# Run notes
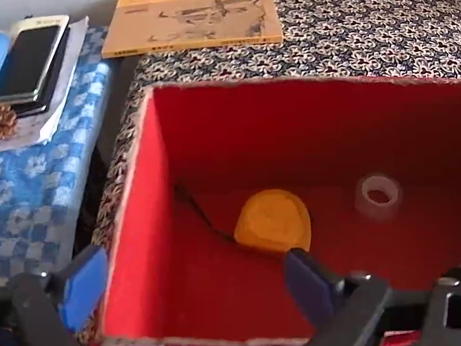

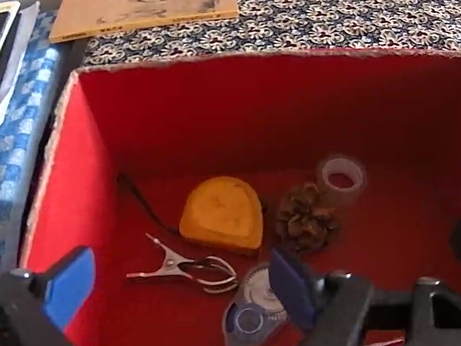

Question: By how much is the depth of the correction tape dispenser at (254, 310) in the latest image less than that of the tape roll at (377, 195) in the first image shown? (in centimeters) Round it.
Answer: 8 cm

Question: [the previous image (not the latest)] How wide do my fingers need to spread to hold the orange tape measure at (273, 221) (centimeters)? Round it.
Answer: 6 cm

